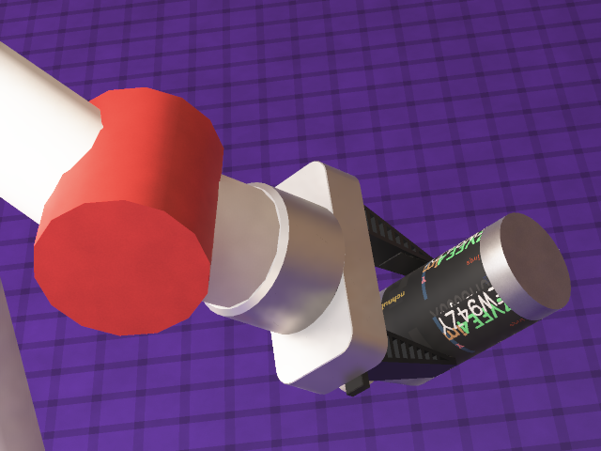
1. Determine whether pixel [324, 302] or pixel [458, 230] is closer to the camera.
Pretty sure it's pixel [324, 302].
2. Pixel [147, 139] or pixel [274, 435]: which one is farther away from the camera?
The more distant is pixel [274, 435].
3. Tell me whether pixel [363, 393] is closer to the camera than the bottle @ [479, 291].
No.
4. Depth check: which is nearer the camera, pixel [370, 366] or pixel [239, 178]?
I'd say pixel [370, 366].
